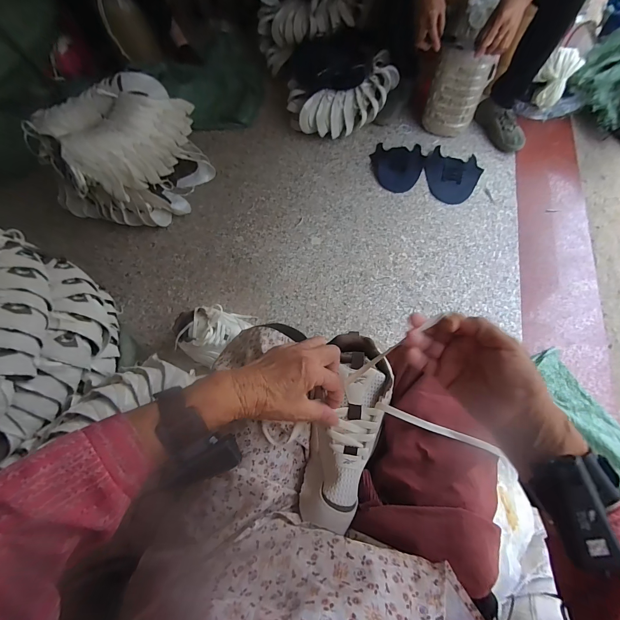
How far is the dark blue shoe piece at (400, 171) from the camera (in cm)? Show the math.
Edge pixels: (369, 158), (425, 158)
Real size: about 20.5 cm
Size in pixels = 425 - 369 = 56 px
Focal length: about 310 px
Distance = focal length * real size / size in pixels = 310 * 20.5 / 56 = 113.5 cm
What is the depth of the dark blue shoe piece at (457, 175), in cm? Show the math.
Edge pixels: (424, 170), (483, 170)
Real size: about 21.0 cm
Size in pixels = 483 - 424 = 59 px
Distance = focal length * real size / size in pixels = 310 * 21.0 / 59 = 110.3 cm
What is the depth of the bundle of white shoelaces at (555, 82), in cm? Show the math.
Edge pixels: (575, 48), (536, 106)
Real size: about 26.4 cm
Size in pixels = sqrt((575 - 536)^2 + (106 - 48)^2) = 70 px
Distance = focal length * real size / size in pixels = 310 * 26.4 / 70 = 116.9 cm
